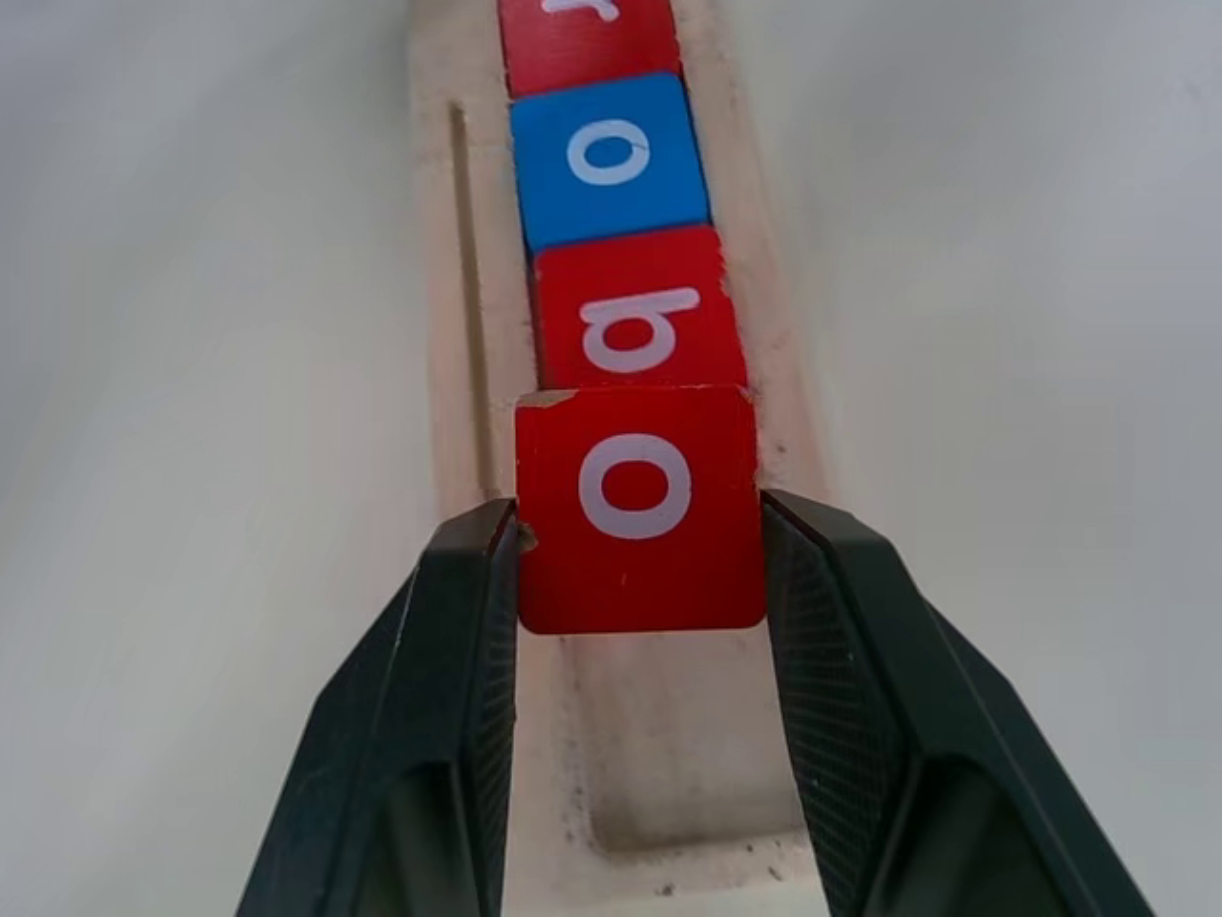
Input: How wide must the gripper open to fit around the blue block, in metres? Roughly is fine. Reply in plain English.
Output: Probably around 0.03 m.
